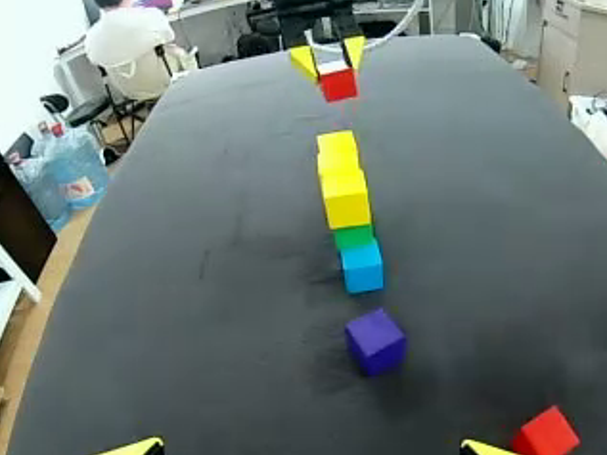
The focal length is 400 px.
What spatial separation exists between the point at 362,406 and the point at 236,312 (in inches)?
5.33

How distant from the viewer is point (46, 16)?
221.5 cm

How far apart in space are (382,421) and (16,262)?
189.1 centimetres

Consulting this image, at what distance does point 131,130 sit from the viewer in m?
2.364

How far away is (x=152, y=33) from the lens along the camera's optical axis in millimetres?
1827

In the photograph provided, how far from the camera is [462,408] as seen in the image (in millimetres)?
236

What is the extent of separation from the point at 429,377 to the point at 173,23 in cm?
299.0

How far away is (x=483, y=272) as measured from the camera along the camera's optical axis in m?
0.319

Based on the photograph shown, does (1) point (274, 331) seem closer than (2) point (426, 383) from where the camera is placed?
No

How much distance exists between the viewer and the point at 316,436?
240mm

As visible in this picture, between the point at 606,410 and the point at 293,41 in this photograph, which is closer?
the point at 606,410

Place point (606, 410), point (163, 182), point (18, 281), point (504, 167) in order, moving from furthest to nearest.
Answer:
point (18, 281), point (163, 182), point (504, 167), point (606, 410)

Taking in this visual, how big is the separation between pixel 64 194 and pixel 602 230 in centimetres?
226.3

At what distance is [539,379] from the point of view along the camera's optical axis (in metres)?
0.239

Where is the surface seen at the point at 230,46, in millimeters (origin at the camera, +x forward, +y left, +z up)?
(2791, 537, 1378)

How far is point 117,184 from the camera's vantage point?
54.3 centimetres

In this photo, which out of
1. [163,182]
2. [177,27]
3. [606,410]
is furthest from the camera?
[177,27]

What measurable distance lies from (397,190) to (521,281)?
16.4cm

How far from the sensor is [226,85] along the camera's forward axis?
2.461 ft

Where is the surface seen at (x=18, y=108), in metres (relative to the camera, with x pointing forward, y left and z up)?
(2.003, 1.768, 0.843)

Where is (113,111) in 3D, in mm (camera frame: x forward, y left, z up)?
(2149, 1109, 727)

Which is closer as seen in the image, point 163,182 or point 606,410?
point 606,410

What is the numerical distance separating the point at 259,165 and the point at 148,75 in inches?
71.85
